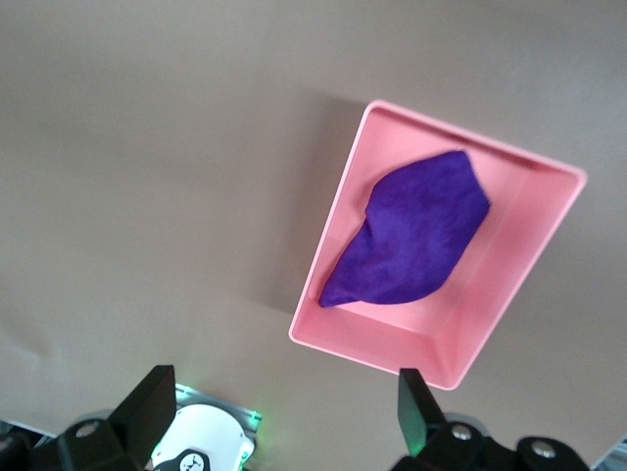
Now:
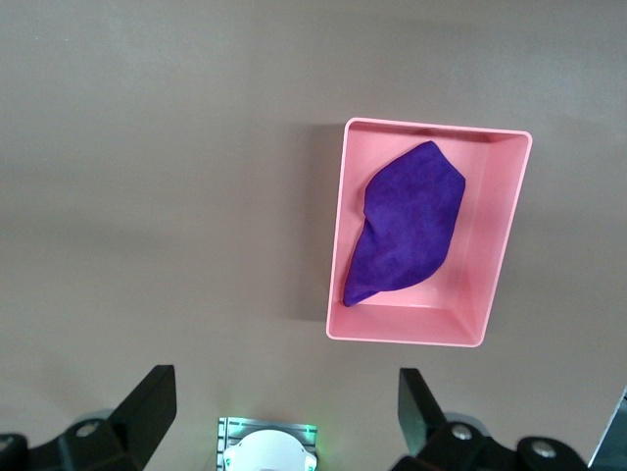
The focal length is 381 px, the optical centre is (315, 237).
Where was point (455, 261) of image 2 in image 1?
[452, 290]
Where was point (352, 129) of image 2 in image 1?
[374, 113]
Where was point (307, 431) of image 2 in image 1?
[251, 417]
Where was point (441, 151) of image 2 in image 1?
[472, 165]
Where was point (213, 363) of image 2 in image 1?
[168, 326]
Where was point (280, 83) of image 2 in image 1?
[306, 38]
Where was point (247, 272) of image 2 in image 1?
[223, 242]
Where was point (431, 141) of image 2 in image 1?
[463, 151]
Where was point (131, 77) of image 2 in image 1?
out of view
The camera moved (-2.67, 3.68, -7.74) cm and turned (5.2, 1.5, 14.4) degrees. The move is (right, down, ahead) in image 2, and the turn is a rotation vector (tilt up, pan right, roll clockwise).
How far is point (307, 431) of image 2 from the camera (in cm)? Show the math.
In image 1: (251, 417)
Lens distortion: small
With the camera's turn undone = (251, 417) rotated by (-5.2, -1.5, -14.4) degrees = (291, 474)
Disparity in y = 474 - 431 = 43 px
Pixels from centre = 474 - 237 = 237 px
Depth = (focal length · move down - pixels from centre · move ahead) / disparity = (381 · 3.68 - 237 · (-7.74)) / 43 = (1402.08 - (-1834.38)) / 43 = 3236.46 / 43 = 75.3 cm
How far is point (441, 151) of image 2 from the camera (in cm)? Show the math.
In image 1: (472, 165)
Lens distortion: small
With the camera's turn undone = (472, 165) rotated by (-5.2, -1.5, -14.4) degrees = (440, 166)
Disparity in y = 166 - 151 = 15 px
Pixels from centre = 166 - 237 = -71 px
Depth = (focal length · move down - pixels from centre · move ahead) / disparity = (381 · 3.68 - (-71) · (-7.74)) / 15 = (1402.08 - 549.54) / 15 = 852.54 / 15 = 56.8 cm
